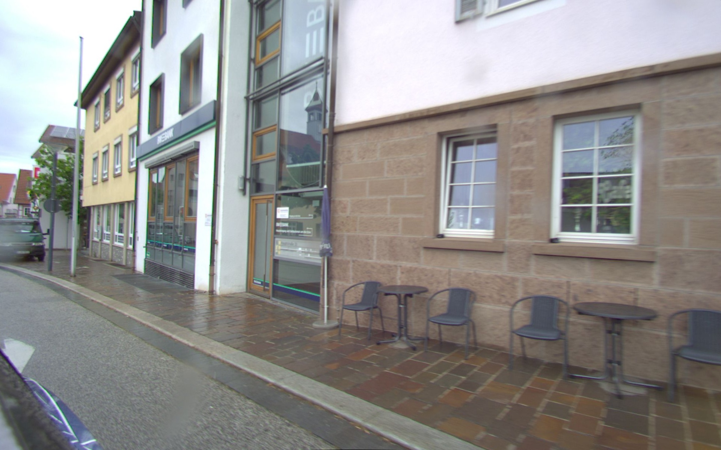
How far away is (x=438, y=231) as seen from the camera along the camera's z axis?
528 cm

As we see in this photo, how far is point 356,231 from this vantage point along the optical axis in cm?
606

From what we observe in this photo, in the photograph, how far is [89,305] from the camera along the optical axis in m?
7.76

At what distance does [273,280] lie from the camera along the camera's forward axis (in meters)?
9.51

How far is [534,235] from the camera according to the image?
4.43 meters

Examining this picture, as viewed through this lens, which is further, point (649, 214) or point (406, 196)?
point (406, 196)

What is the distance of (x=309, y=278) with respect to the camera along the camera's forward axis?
10.4 meters

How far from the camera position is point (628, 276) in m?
3.83

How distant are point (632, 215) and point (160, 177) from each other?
43.4ft

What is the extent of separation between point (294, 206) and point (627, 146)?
295 inches

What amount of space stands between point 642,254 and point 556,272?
805 mm

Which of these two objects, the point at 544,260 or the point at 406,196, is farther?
the point at 406,196

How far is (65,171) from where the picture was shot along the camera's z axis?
94.7ft

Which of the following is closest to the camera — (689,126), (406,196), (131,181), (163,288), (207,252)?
(689,126)

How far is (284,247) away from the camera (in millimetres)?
7697

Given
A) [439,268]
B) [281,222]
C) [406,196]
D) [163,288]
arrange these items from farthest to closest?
[163,288] > [281,222] > [406,196] > [439,268]

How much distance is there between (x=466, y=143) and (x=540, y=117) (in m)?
1.24

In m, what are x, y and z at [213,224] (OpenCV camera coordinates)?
(-3.26, 0.03, 8.66)

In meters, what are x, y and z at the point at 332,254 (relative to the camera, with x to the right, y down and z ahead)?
(-0.36, 0.47, 5.98)

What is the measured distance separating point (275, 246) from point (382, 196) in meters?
3.17

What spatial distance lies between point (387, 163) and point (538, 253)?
2.47m

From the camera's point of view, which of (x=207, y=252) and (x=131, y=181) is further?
(x=131, y=181)

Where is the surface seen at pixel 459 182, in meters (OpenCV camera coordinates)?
(1.48, -0.58, 5.33)
